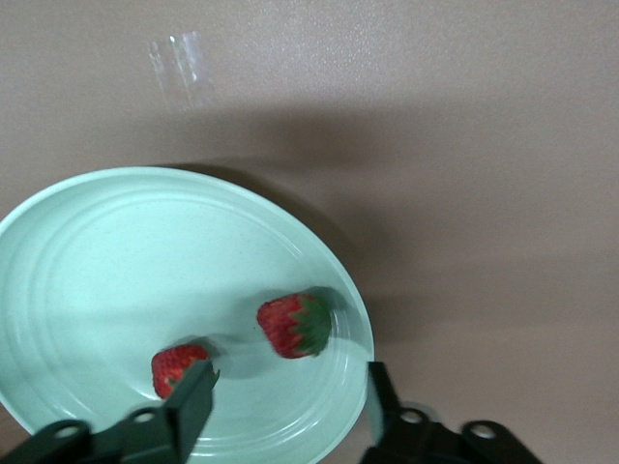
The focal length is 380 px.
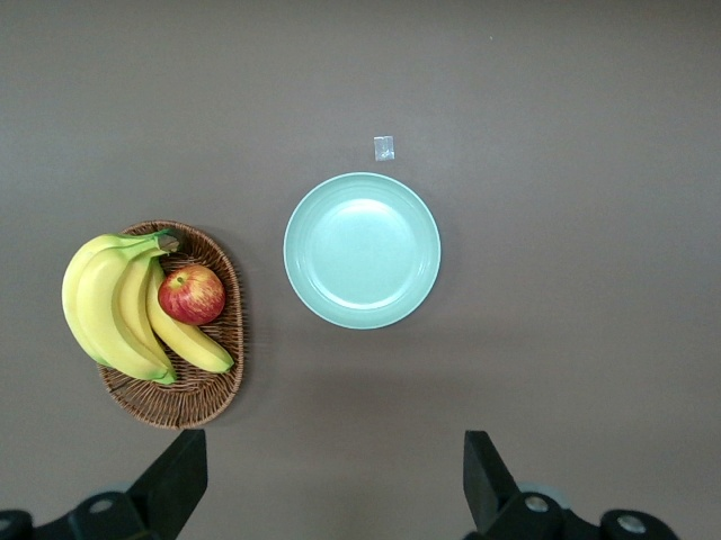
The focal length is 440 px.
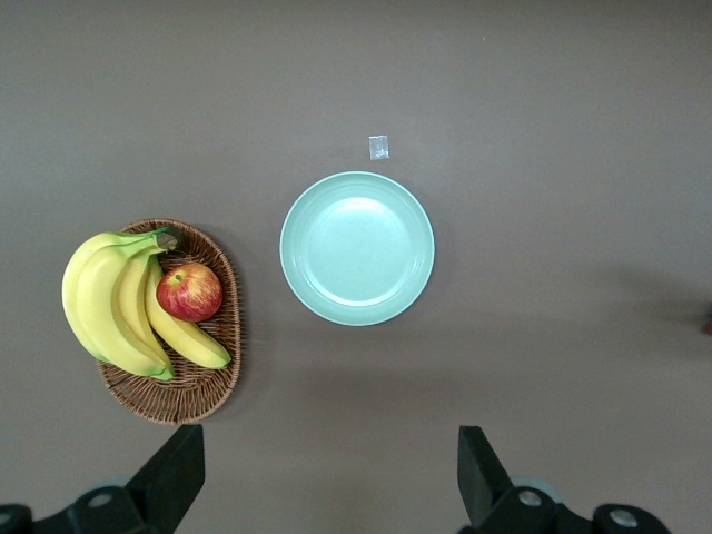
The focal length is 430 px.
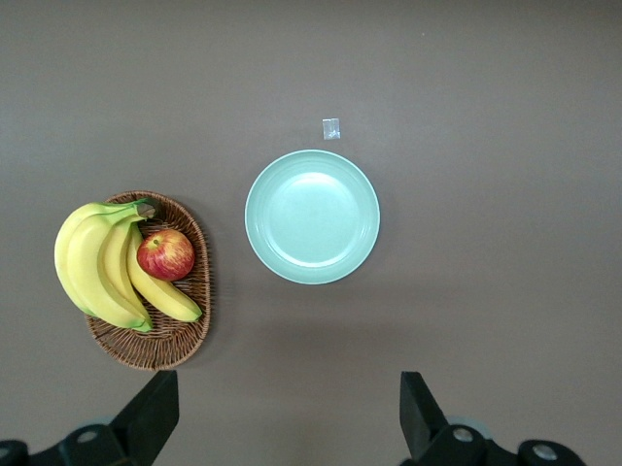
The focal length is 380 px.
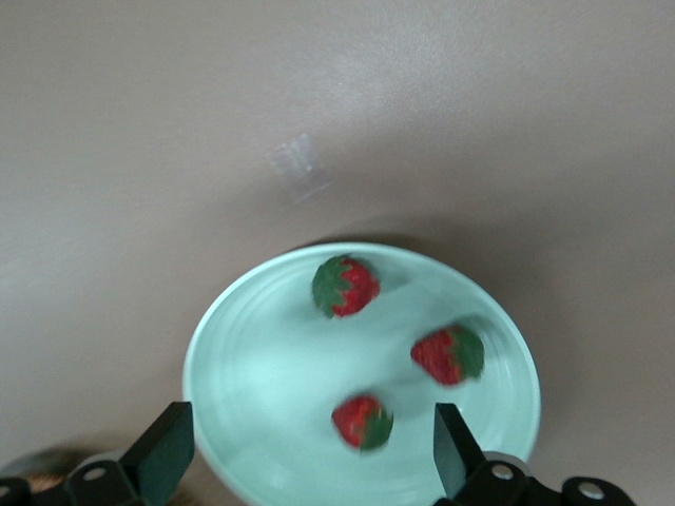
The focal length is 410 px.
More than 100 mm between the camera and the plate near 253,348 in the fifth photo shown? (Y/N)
Y
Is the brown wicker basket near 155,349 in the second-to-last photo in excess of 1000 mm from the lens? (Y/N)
N
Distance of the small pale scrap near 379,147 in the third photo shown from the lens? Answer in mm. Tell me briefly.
About 559 mm from the camera.
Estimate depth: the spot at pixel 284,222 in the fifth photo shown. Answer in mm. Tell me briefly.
Looks like 225 mm.
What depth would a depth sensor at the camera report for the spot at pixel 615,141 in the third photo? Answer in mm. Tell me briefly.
About 536 mm from the camera.
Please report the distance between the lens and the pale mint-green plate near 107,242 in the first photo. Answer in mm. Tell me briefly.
Maybe 183 mm.
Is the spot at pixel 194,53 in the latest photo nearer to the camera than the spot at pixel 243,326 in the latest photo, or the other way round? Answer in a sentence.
The spot at pixel 194,53 in the latest photo is closer.
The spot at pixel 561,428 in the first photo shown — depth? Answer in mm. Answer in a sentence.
I'd say 232 mm.
